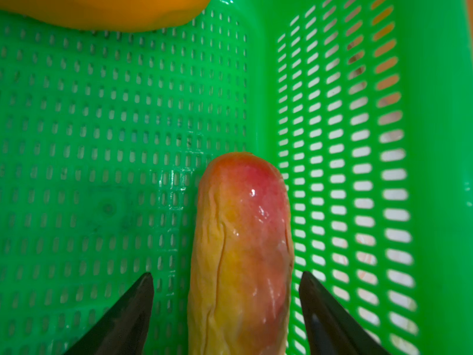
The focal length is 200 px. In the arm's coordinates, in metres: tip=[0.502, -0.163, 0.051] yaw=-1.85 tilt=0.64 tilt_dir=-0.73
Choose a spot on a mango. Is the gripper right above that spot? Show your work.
Mango: pixel (244, 248)
Going straight down, the gripper lands at: (229, 284)
Offset right in the image ~ 0.005 m
Offset up in the image ~ 0.017 m
Image right, in the arm's axes = (cos(yaw), sin(yaw)) = (cos(-1.85), sin(-1.85)) = (-0.276, -0.961)
Image up, in the arm's axes = (-sin(yaw), cos(yaw)) = (0.961, -0.276)
Move = offset right * image right + offset up * image up = 0.005 * (-0.276, -0.961) + 0.017 * (0.961, -0.276) = (0.015, -0.009) m
New position = tip + move = (0.502, -0.163) + (0.015, -0.009) = (0.517, -0.172) m
Length of the move = sqrt(0.015**2 + (-0.009)**2) = 0.017 m
Lined up (within 0.02 m)? 0.017 < 0.02, so yes
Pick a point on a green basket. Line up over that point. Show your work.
Green basket: pixel (94, 121)
Going straight down, the gripper lands at: (229, 284)
Offset right in the image ~ -0.071 m
Offset up in the image ~ 0.081 m
Image right, in the arm's axes = (cos(yaw), sin(yaw)) = (cos(-1.85), sin(-1.85)) = (-0.276, -0.961)
Image up, in the arm's axes = (-sin(yaw), cos(yaw)) = (0.961, -0.276)
Move = offset right * image right + offset up * image up = -0.071 * (-0.276, -0.961) + 0.081 * (0.961, -0.276) = (0.097, 0.046) m
New position = tip + move = (0.502, -0.163) + (0.097, 0.046) = (0.599, -0.117) m
Length of the move = sqrt(0.097**2 + 0.046**2) = 0.107 m
Lined up already (within 0.02 m)? 0.107 >= 0.02, so no
